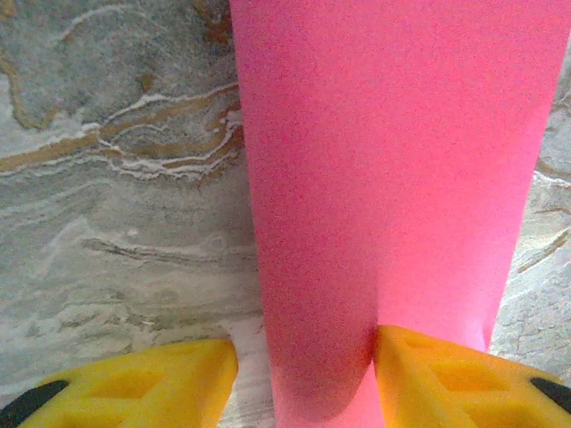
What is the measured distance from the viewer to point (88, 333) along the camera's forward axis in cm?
7.4

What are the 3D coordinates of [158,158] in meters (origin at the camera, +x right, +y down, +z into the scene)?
(-0.024, -0.010, 0.065)

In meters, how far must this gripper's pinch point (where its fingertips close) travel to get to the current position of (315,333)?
0.006

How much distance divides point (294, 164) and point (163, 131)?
26 millimetres

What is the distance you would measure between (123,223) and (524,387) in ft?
0.26

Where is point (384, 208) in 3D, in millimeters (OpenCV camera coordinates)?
(23, -2, 86)

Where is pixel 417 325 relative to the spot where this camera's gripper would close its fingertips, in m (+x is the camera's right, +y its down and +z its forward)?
(0.038, -0.001, 0.015)

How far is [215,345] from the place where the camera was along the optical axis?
0.09m

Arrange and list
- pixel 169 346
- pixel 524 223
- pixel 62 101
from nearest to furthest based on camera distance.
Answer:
pixel 62 101, pixel 169 346, pixel 524 223

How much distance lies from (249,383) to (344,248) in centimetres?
4.7

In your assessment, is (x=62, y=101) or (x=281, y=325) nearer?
(x=62, y=101)

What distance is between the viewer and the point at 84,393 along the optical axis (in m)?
0.06

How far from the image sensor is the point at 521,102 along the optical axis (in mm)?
90

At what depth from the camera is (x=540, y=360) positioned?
0.15m

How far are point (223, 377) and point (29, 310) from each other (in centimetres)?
4.4

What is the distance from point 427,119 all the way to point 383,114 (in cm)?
1.3

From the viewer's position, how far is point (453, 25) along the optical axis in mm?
74

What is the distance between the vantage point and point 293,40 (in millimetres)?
64

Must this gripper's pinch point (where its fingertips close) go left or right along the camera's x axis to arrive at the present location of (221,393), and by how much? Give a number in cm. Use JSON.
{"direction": "left", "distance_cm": 1.8}

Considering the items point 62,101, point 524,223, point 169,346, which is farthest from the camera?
point 524,223

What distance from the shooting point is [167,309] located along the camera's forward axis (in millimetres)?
78

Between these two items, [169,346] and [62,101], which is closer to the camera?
[62,101]

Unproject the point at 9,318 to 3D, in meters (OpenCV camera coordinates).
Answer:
(-0.054, 0.020, 0.067)

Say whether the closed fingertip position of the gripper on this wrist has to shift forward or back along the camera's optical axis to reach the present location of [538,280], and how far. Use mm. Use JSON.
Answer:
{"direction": "forward", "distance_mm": 34}

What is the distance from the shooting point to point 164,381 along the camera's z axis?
65 millimetres

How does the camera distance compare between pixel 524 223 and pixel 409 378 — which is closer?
pixel 409 378

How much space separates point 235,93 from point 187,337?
56 mm
